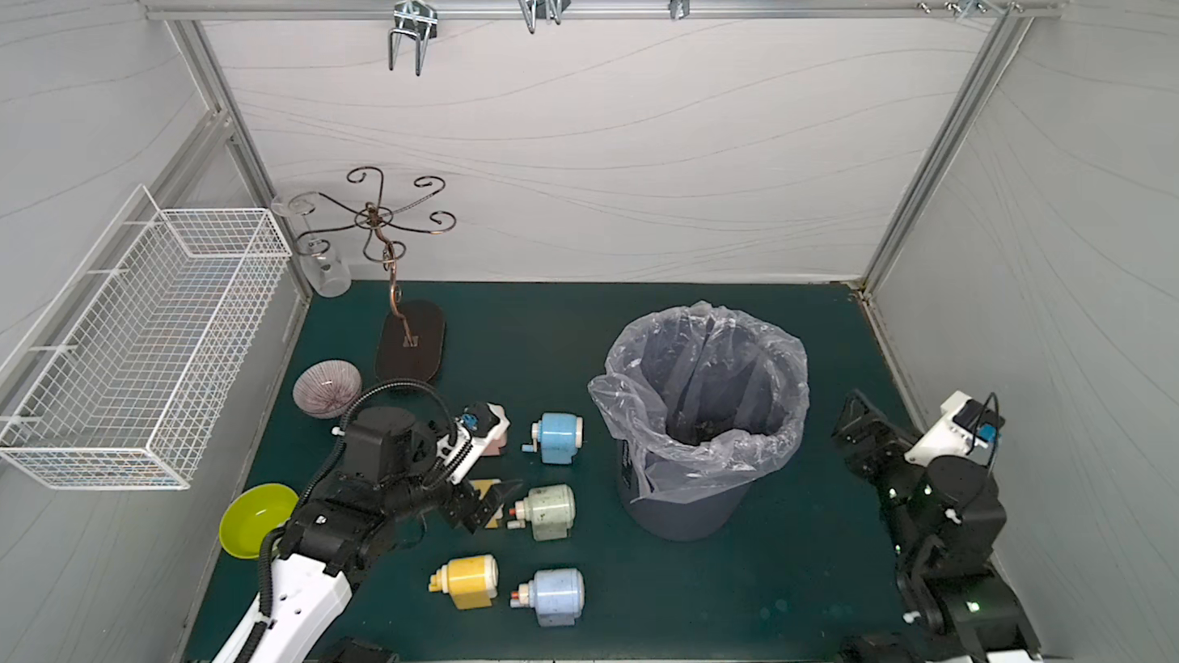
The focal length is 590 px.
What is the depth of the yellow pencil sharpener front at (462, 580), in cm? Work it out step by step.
True size ≈ 9.3 cm
Edges: (427, 580), (497, 580)
Size in pixels = 497 - 427 = 70 px
Depth = focal length × true size / size in pixels = 590 × 9.3 / 70 = 78.4 cm
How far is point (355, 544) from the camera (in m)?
0.530
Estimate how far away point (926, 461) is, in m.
0.638
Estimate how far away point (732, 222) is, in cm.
118.7
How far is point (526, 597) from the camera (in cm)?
77.2
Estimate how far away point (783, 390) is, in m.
0.758
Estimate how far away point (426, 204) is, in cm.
91.4
